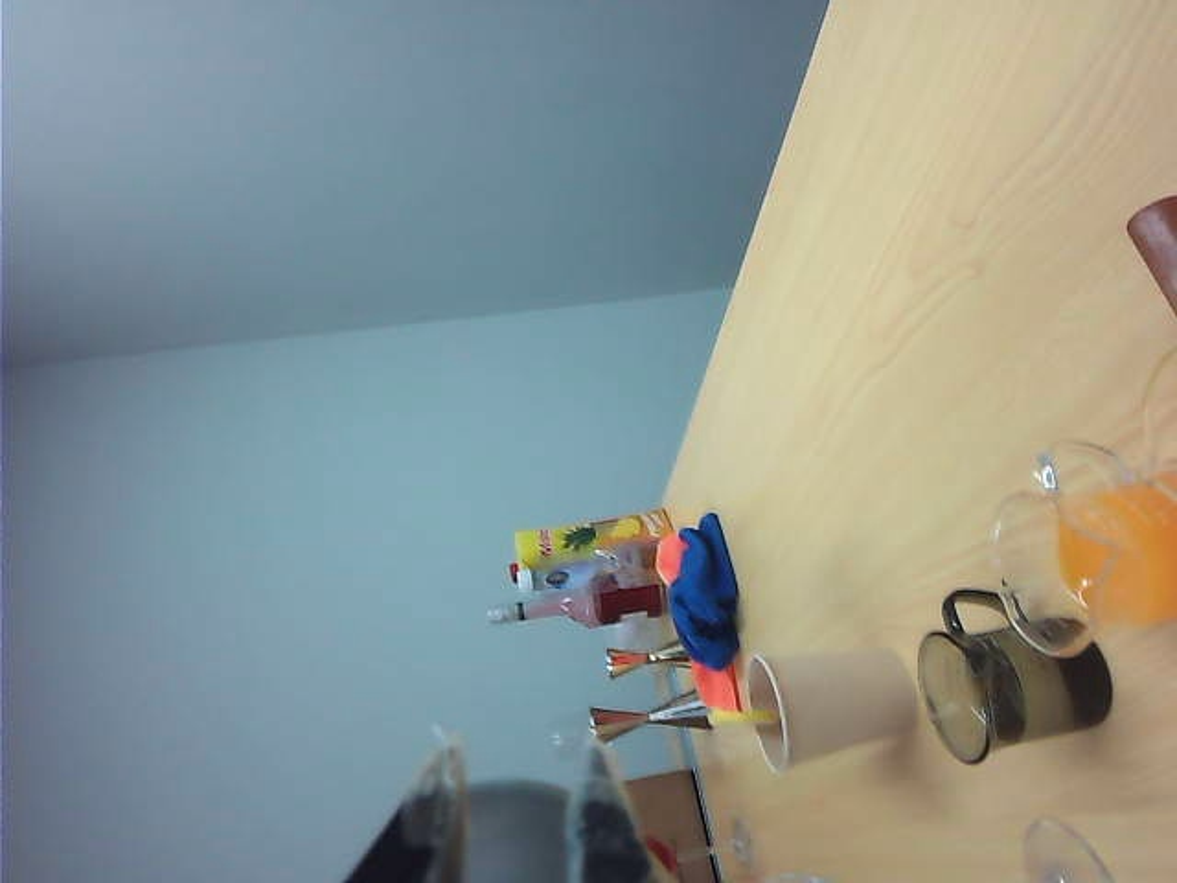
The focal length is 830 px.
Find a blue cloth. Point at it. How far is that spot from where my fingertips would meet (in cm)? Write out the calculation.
Where the fingertips would meet: at (520, 764), depth ≈ 9.6 cm
Blue cloth: at (705, 596), depth ≈ 92.5 cm
Forward = object depth − fingertip depth = 92.5 − 9.6 = 82.9 cm
Right of the fingertips ≈ 12.6 cm
Down from the fingertips ≈ 13.8 cm
Total distance = √(forward² + right² + down²) = √(82.9² + 12.6² + 13.8²) = 85.0 cm
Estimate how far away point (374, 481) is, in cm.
241.2
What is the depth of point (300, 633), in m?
2.168
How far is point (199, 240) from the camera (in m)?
2.146
